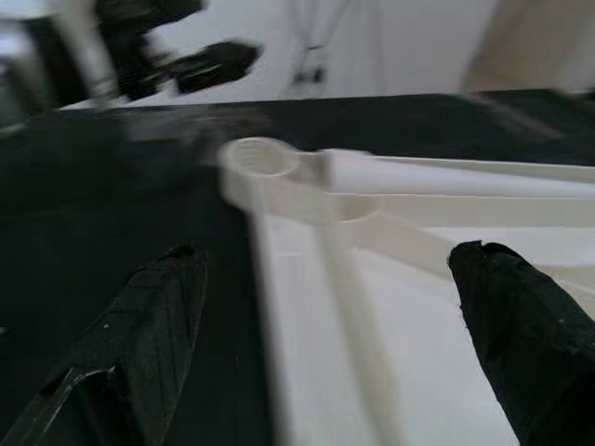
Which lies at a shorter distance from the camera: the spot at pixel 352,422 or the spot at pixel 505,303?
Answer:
the spot at pixel 505,303
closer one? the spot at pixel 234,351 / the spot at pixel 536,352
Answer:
the spot at pixel 536,352
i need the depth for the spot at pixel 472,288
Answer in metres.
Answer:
0.091 meters
